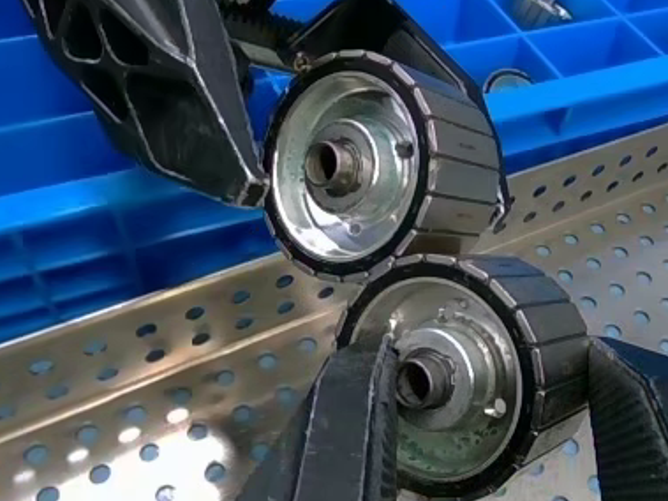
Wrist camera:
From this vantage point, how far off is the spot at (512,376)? Depth: 3.7 inches.
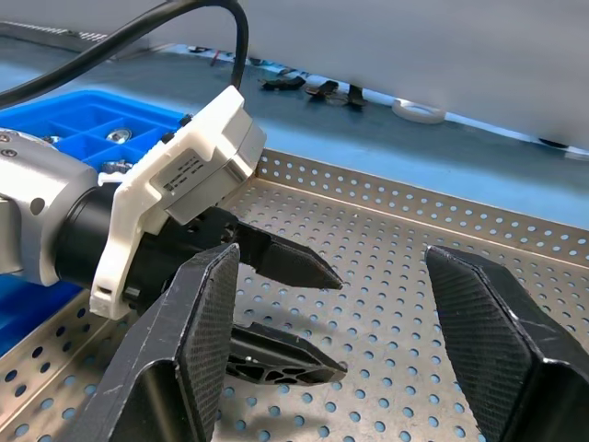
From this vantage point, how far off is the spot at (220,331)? Depth: 3.2 inches.
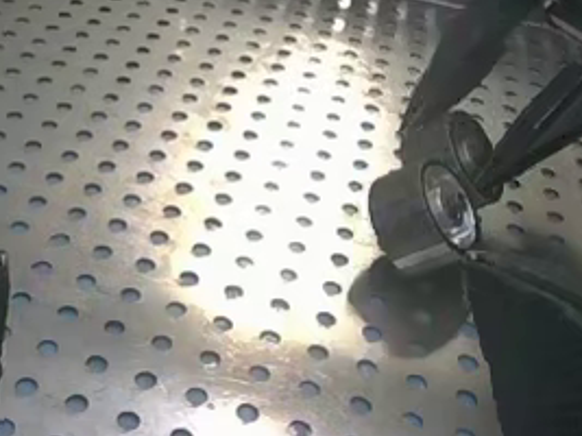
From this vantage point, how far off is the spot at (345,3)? Depth: 18.6 inches.
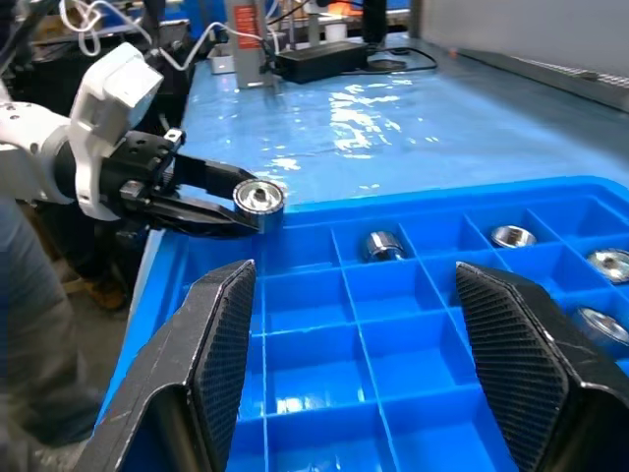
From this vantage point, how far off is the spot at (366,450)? Depth: 7.3 inches.
